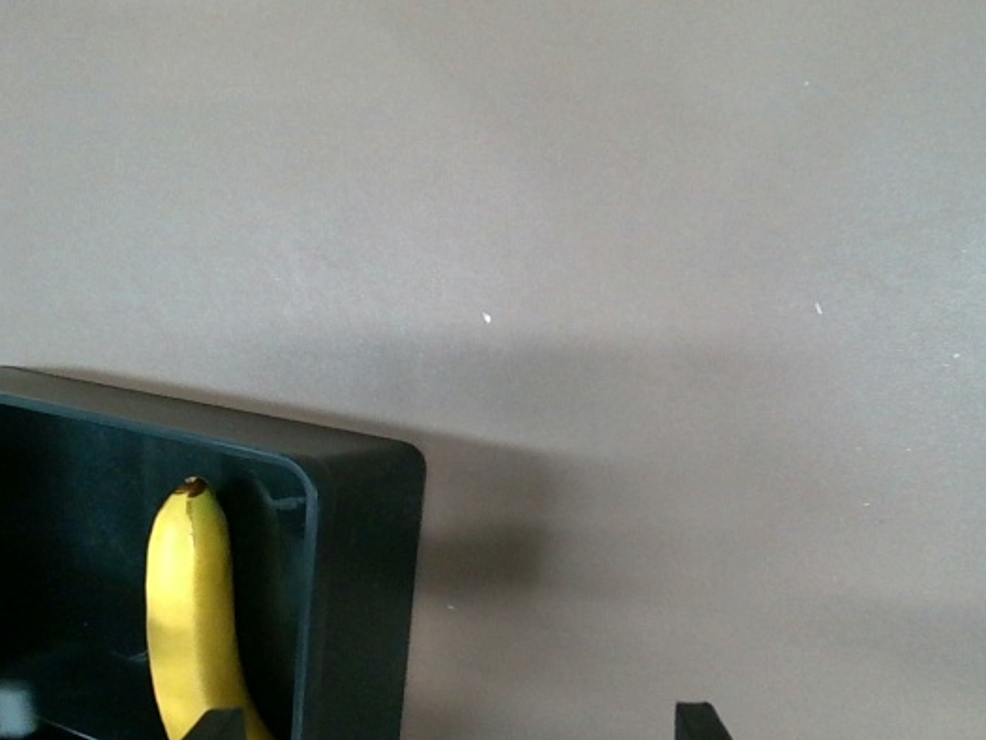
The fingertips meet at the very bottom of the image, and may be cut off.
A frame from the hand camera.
**Question:** Compute the lateral displacement of the banana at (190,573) from the center of the fingertips.
**Answer:** Left by 0.144 metres.

**Question:** how far till the fingertips are even with the banana
**Answer:** About 0.191 metres.

